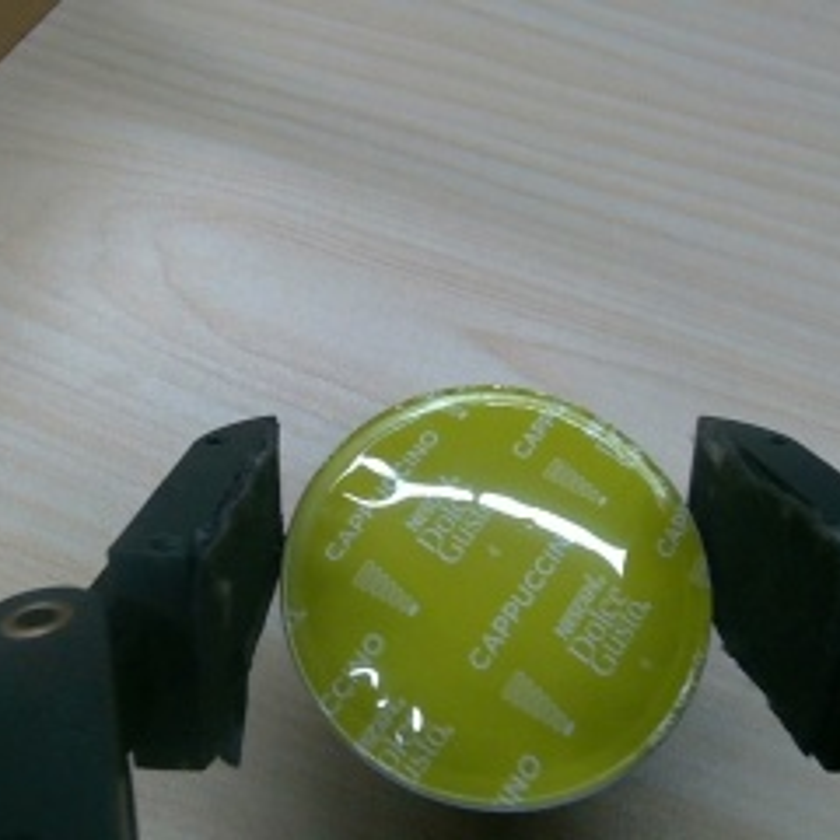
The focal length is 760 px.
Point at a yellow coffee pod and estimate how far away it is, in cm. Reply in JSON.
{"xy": [495, 586], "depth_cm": 7.8}
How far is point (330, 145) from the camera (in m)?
0.18
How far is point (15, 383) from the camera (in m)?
0.14
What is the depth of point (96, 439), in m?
0.14
